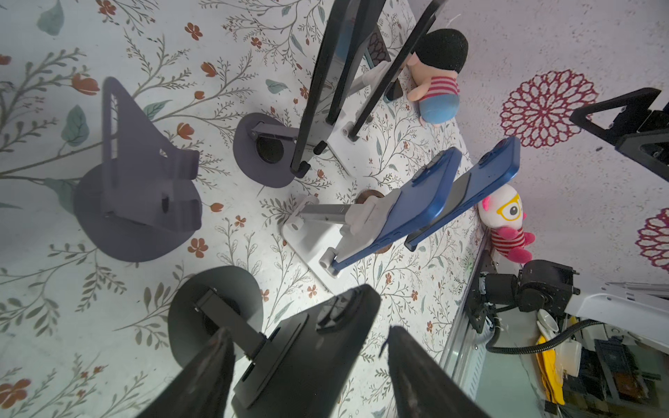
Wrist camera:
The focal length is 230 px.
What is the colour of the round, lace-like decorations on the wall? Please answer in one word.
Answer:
Red
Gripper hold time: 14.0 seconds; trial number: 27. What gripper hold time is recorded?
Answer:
The recorded gripper hold time is 14.0 seconds.
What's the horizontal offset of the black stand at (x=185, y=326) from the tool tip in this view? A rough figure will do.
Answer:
left by 11 centimeters
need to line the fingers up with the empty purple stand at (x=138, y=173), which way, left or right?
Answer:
left
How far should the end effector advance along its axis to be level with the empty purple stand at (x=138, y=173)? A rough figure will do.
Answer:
5 centimeters
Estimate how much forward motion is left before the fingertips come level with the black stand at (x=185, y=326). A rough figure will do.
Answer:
7 centimeters
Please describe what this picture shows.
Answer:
Several stands with round or rectangular bases are arranged on a patterned surface, with two small plush dolls near a wall and part of a robot arm visible at the right.
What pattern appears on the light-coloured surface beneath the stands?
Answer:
Flowers, leaves and vines
